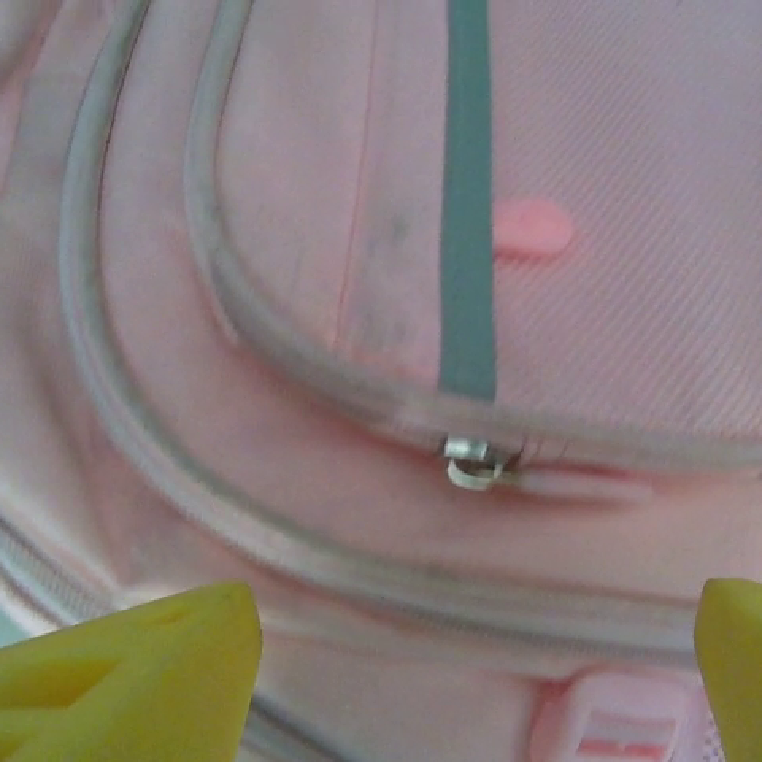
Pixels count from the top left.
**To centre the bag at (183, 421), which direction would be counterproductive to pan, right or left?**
right

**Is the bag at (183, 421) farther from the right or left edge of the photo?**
right

